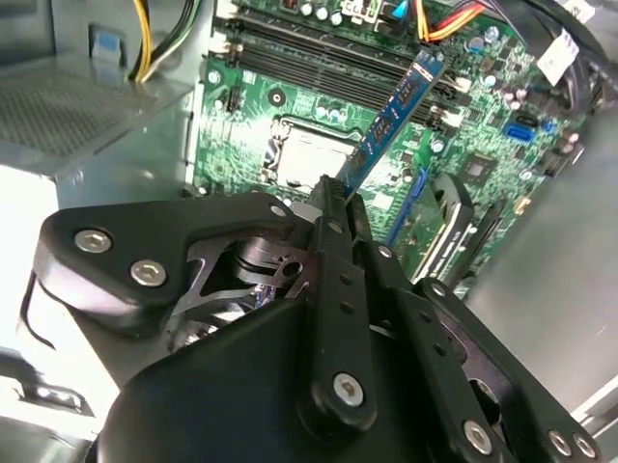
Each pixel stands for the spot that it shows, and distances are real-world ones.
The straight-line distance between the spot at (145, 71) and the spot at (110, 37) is 4 cm.
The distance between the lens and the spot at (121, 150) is 19 cm.
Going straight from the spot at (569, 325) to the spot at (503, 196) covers 10 cm.
